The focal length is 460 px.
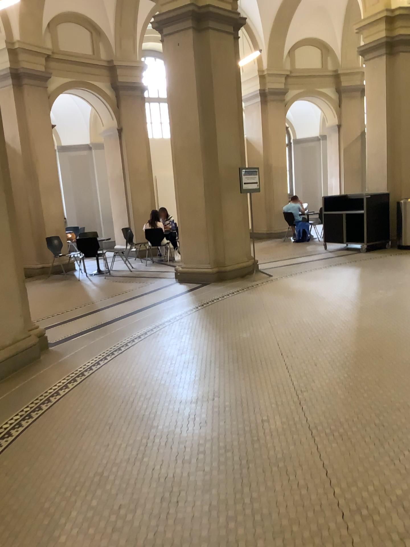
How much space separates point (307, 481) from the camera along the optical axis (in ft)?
7.48

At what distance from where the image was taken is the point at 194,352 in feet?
13.9

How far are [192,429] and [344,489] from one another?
3.30ft

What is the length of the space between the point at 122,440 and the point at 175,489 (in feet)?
2.02

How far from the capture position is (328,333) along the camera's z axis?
14.7 feet

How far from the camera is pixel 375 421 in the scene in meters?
2.79

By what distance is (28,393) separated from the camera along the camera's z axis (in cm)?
362

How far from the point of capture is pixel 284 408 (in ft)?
9.98

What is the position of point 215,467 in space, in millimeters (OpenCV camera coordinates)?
(53, 1051, 2449)

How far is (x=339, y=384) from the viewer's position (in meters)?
3.33

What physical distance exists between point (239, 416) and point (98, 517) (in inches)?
44.4

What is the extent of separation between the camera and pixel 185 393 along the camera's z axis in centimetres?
339

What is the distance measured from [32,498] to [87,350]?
88.6 inches

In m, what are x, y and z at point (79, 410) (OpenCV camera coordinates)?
(-0.90, 0.98, 3.24)

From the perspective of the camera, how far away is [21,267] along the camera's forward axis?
453 centimetres

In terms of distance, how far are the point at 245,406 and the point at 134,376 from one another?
109 centimetres

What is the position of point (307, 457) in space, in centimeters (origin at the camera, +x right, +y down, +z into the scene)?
(55, 100, 247)
